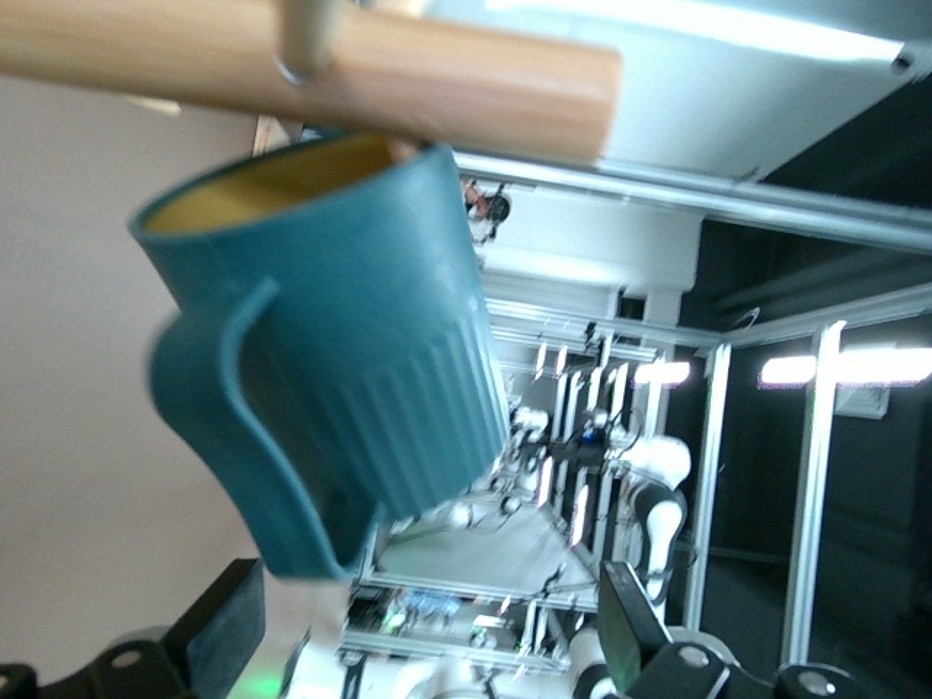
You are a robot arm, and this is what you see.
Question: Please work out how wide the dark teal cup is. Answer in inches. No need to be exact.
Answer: 3

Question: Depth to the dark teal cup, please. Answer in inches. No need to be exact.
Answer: 5

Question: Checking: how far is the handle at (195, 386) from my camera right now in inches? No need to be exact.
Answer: 4

